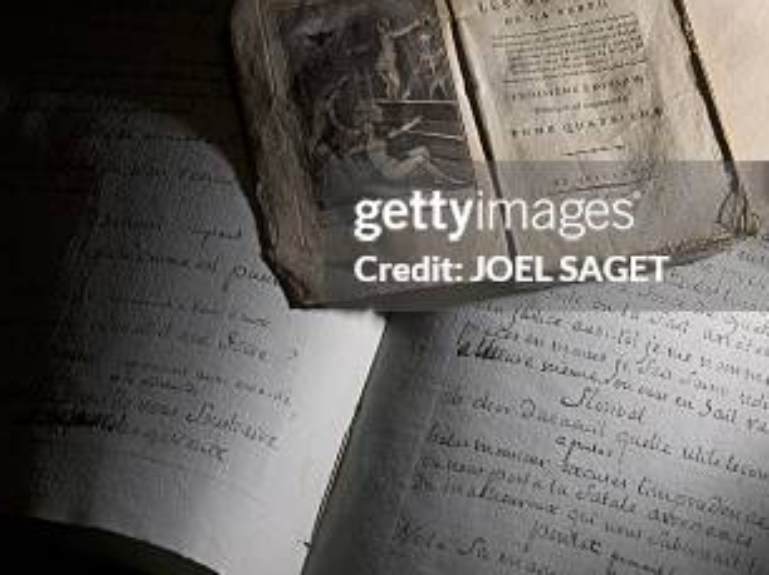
The camera sees the open antique book near [483, 116] at a depth of 31.6 inches.
The distance between the lens and the spot at pixel [400, 322] is 31.2 inches.
The estimated depth of the spot at pixel [182, 69] from the camera is 32.1 inches.
The camera sees the spot at pixel [767, 330] at a depth of 30.7 inches.
